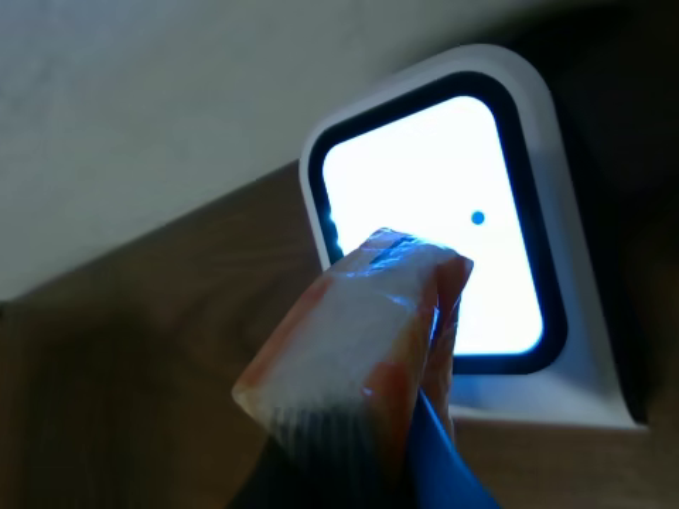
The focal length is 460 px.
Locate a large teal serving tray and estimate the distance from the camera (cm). Not found.
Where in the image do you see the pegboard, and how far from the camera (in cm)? No pegboard visible.
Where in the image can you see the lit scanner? (460, 170)
